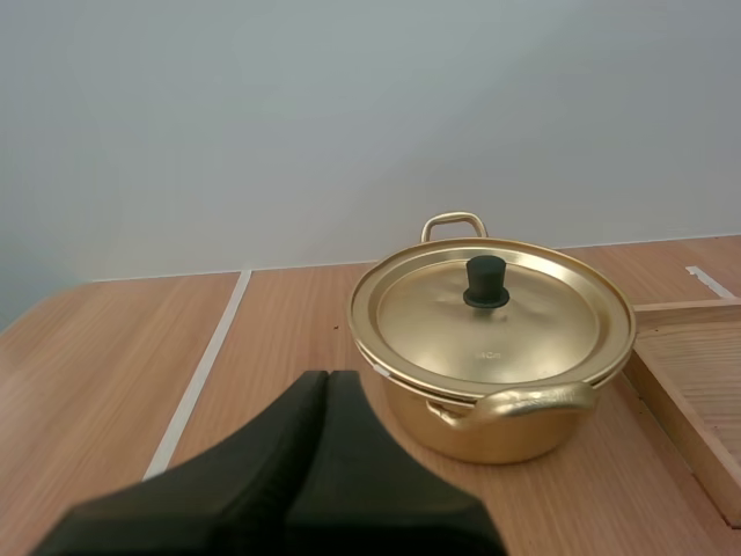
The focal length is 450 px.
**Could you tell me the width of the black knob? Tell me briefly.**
Measured across, the black knob comes to 2.1 cm.

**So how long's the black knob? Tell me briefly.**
The physical length of the black knob comes to roughly 3.2 cm.

